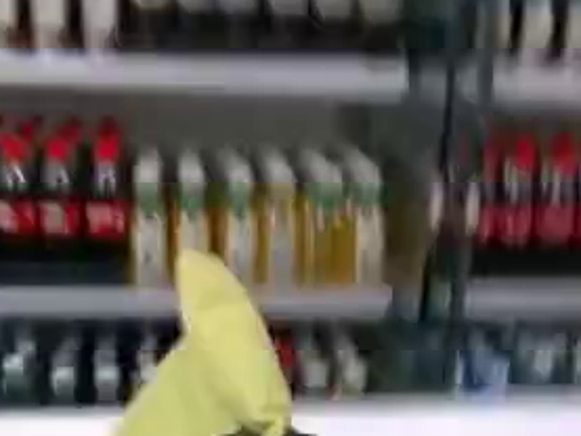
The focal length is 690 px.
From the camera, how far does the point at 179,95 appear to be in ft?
4.41

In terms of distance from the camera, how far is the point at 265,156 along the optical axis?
124.8 cm

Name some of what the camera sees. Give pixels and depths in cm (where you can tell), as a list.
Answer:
- T-shirt [204, 384]
- drink shelves [185, 154]: 123.7 cm

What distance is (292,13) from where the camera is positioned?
111.5cm

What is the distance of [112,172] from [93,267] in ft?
0.52

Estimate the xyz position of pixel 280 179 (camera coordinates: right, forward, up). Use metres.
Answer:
(-0.020, 1.138, 0.061)

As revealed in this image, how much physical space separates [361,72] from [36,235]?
0.57 m

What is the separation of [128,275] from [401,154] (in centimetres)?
48.5

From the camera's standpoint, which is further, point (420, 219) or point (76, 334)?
point (76, 334)

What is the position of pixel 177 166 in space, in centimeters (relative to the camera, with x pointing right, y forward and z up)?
(-19.0, 114.9, 8.4)

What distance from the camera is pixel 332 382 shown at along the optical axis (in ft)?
4.03

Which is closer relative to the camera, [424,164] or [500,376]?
[424,164]

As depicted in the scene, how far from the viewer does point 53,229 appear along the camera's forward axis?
1.06m

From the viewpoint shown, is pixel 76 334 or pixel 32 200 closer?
pixel 32 200

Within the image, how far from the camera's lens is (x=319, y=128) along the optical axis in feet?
4.62

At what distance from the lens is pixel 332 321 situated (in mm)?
1376

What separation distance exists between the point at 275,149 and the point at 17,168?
18.46 inches

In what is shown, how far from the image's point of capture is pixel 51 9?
1029 millimetres
